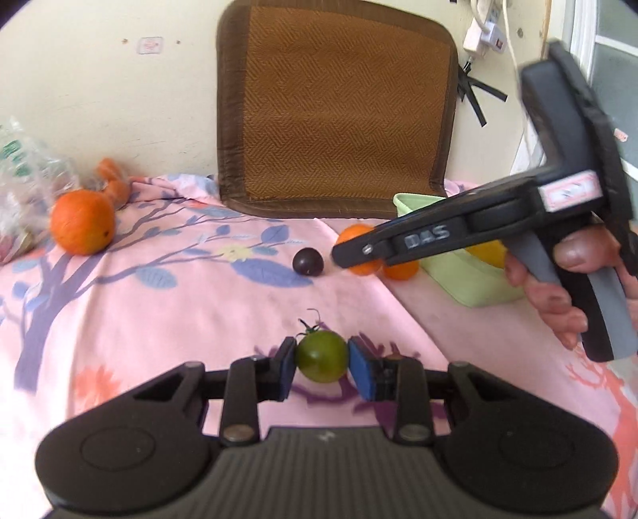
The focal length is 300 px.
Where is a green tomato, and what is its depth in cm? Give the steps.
Position in the image: (322, 352)
Opposite edges: (321, 382), (322, 330)
Size in pixels = √((322 − 321)² + (382 − 330)²) = 52 px
Actual size ≈ 2.6 cm
Distance from the camera = focal length × actual size ÷ size in pixels = 300 × 2.6 ÷ 52 = 15.0 cm
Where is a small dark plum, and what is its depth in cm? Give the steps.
Position in the image: (306, 262)
Opposite edges: (292, 260), (324, 263)
Size in pixels = √((324 − 292)² + (263 − 260)²) = 32 px
Actual size ≈ 2.7 cm
Distance from the camera = focal length × actual size ÷ size in pixels = 300 × 2.7 ÷ 32 = 25.3 cm
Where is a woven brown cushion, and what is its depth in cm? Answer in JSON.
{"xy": [337, 96], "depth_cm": 37.1}
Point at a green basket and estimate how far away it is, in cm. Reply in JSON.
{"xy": [477, 283], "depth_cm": 23.6}
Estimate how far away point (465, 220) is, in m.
0.13
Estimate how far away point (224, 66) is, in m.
0.30
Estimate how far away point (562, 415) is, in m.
0.05
